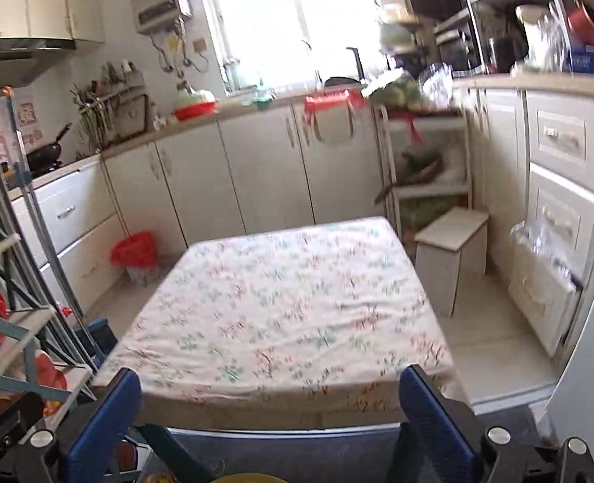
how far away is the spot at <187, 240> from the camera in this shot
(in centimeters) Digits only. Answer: 176.8
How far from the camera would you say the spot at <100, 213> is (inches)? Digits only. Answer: 61.0
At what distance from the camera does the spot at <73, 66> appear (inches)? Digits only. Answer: 67.3
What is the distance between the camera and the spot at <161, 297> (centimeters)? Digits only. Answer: 59.4
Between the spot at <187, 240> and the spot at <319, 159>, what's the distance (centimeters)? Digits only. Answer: 86.8
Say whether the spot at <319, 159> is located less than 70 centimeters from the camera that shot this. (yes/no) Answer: no
